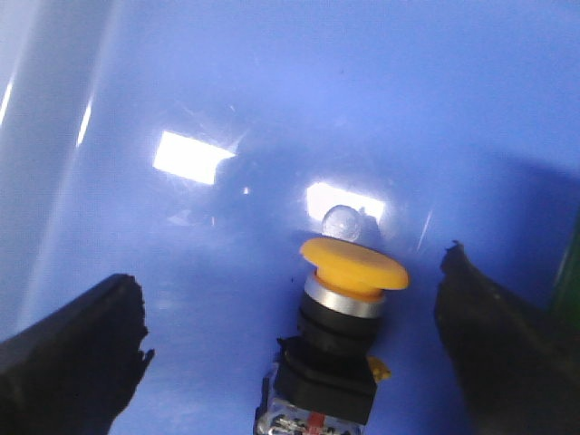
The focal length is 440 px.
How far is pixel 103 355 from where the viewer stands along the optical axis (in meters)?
0.093

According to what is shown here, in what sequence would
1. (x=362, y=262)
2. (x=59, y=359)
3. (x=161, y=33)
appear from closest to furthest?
(x=59, y=359)
(x=362, y=262)
(x=161, y=33)

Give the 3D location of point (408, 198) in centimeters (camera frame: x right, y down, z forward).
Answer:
(4.7, 0.0, 17.9)

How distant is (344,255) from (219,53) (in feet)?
0.306

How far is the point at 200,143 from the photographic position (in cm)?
17.7

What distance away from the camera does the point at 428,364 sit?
0.586ft

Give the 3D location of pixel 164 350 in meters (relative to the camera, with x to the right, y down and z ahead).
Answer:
(-0.050, 0.061, 0.178)

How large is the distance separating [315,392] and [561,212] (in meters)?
0.117

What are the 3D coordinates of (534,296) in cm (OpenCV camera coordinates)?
(9.6, 3.9, 17.6)

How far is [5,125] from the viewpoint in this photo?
0.482ft

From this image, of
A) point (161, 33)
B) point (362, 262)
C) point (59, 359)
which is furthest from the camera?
point (161, 33)

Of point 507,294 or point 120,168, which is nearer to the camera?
point 507,294

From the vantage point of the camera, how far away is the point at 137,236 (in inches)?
6.97

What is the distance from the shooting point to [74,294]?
176mm

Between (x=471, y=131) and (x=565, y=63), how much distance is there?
0.151ft

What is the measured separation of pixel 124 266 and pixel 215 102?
74 millimetres

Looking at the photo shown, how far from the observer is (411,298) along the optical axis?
17.9 centimetres

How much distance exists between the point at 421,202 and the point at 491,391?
3.79 inches

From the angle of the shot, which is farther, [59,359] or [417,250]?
[417,250]

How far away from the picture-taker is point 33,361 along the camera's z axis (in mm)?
71

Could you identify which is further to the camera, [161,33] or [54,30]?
[161,33]

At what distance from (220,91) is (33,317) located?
114 mm

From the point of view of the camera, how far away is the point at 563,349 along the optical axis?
0.241 feet
